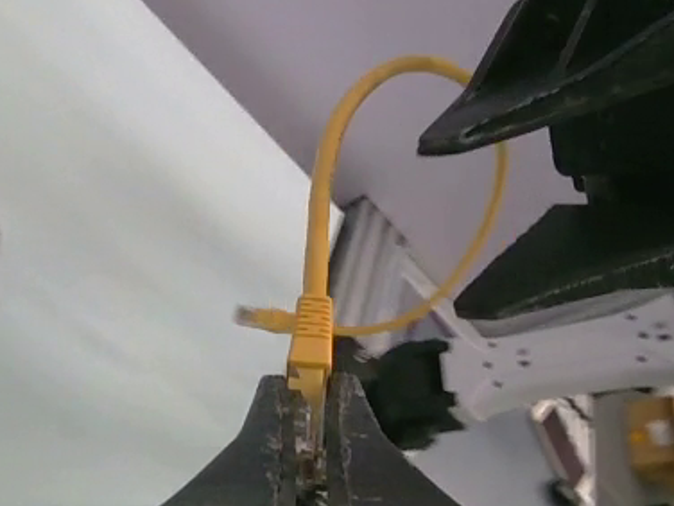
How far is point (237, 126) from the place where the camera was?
2.477 feet

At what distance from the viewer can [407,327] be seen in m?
0.844

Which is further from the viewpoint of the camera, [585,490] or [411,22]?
[585,490]

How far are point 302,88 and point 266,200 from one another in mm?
144

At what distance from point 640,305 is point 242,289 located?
347mm

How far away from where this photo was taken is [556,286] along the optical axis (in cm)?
19.4

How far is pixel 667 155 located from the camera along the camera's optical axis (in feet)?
0.652

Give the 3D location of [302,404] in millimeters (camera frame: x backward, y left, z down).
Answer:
(-119, 6, 26)

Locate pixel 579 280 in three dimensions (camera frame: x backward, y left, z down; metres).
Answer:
(-0.193, -0.066, 0.007)

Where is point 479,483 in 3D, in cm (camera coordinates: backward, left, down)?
(-84.2, -17.2, 27.8)

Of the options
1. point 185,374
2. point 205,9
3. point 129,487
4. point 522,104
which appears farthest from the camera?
point 205,9

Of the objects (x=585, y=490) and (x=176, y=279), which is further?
(x=585, y=490)

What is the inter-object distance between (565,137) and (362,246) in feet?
2.097

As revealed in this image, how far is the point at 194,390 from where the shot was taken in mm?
576

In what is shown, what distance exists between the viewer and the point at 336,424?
4.28 inches

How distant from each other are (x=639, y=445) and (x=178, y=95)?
391.4 centimetres

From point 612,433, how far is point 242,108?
3.666 m

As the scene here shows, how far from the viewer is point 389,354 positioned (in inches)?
24.45

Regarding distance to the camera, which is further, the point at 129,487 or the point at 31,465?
the point at 129,487

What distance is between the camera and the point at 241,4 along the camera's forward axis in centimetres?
74.6

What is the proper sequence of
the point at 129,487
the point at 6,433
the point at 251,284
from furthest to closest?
the point at 251,284
the point at 129,487
the point at 6,433

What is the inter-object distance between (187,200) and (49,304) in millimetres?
188

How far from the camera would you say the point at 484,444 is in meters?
0.887
